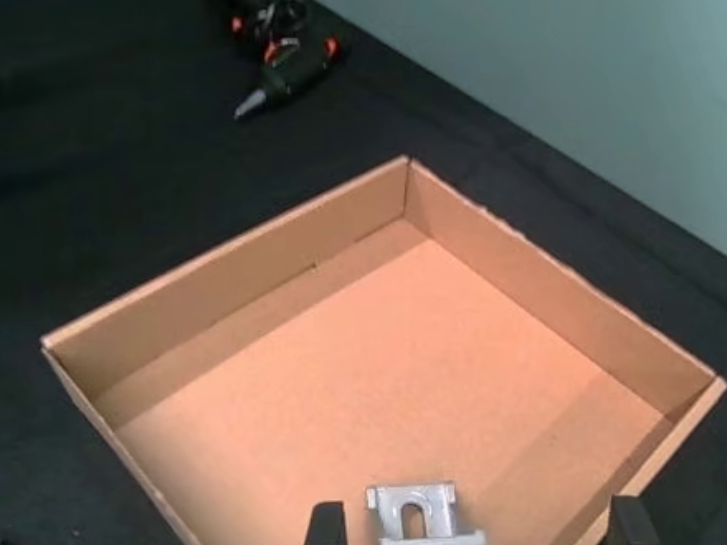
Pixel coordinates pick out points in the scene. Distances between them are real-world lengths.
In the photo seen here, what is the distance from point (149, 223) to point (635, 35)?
1.722 feet

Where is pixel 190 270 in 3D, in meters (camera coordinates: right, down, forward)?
(-0.075, -0.001, 0.295)

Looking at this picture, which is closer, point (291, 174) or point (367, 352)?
point (367, 352)

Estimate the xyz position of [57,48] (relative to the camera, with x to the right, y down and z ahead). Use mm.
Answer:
(-219, -160, 496)

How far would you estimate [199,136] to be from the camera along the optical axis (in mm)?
432

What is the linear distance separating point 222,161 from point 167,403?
0.177 meters

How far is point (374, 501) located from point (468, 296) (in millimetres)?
129

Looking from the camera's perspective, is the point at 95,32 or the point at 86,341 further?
the point at 95,32

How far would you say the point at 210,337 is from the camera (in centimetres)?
31.7

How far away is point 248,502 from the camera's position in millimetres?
260

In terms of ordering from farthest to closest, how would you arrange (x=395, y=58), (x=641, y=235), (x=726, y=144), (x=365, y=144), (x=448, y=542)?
(x=726, y=144)
(x=395, y=58)
(x=365, y=144)
(x=641, y=235)
(x=448, y=542)

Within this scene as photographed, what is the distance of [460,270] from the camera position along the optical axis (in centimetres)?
35.6

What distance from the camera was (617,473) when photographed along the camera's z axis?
274mm

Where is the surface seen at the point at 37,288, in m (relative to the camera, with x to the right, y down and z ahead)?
(-0.160, 0.008, 0.337)

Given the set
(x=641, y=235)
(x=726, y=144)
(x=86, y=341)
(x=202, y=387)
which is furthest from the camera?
(x=726, y=144)

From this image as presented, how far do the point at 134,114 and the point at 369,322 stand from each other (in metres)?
0.230

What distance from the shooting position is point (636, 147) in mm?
702

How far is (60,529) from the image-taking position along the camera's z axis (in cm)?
25.3

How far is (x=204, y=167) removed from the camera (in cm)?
41.0

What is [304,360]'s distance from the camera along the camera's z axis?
1.015 ft

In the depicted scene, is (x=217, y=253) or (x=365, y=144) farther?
(x=365, y=144)

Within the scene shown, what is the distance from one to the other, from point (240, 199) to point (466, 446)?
7.89 inches

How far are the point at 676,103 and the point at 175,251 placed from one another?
0.529m
